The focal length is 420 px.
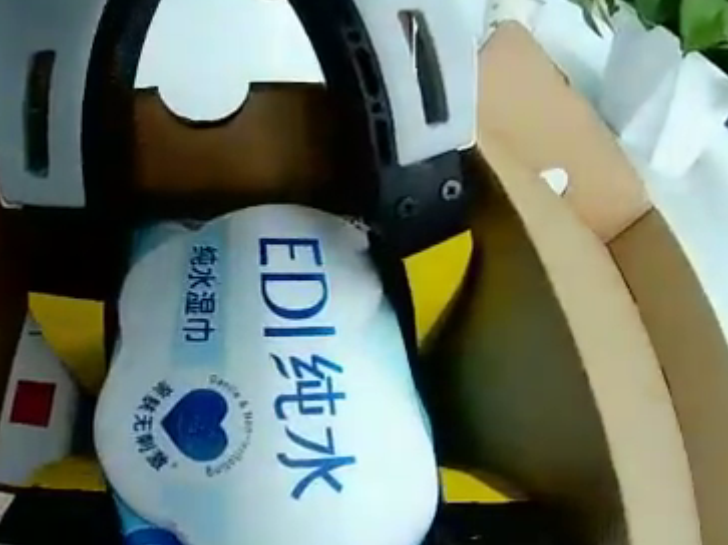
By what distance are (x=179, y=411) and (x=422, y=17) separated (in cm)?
9.7

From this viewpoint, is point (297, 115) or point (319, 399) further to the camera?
point (297, 115)

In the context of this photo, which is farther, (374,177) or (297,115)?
(297,115)

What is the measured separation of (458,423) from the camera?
0.111 metres

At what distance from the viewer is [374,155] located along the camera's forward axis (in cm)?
8.8

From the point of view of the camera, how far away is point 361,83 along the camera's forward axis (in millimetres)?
81

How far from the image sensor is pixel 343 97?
8.7 centimetres

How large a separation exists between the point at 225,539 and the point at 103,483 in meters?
0.032

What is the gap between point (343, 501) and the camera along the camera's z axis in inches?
2.87

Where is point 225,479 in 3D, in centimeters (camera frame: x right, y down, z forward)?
(-2.5, 4.0, 7.1)

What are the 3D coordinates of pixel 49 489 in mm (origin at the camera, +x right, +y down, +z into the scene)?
(-62, 47, 61)

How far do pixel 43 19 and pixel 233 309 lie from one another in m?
0.079

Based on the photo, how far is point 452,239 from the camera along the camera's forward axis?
10.5 centimetres

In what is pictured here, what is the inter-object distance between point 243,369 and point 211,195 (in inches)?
2.80

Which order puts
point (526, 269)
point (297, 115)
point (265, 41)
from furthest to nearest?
point (265, 41) > point (297, 115) > point (526, 269)

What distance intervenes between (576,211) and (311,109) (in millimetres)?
142

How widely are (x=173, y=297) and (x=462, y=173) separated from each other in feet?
0.253

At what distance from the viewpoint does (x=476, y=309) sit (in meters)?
0.110

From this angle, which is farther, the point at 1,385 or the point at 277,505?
the point at 1,385

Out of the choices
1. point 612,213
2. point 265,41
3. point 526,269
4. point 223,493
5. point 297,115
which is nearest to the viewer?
point 223,493

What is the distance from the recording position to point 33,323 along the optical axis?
11.2cm

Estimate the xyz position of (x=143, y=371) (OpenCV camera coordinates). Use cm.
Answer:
(-4.7, 2.2, 8.1)

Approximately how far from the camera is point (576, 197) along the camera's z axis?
183 mm
